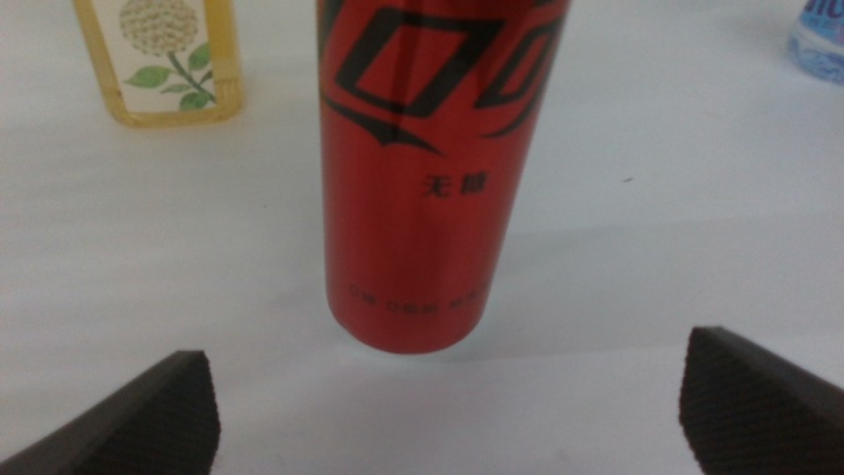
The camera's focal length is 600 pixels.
Q1. does the can at 429,172 fall within 4 inches of gripper tips
Yes or no?
A1. yes

